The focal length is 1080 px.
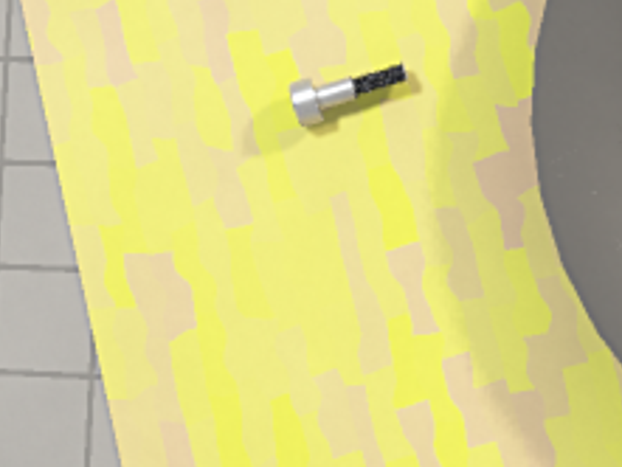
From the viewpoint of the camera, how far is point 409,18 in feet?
1.172

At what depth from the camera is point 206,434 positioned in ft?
1.185

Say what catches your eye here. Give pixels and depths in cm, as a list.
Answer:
- bolt (339, 91): 34.8 cm

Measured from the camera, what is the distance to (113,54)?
0.368m

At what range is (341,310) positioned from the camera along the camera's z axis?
357mm

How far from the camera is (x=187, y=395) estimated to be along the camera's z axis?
362mm
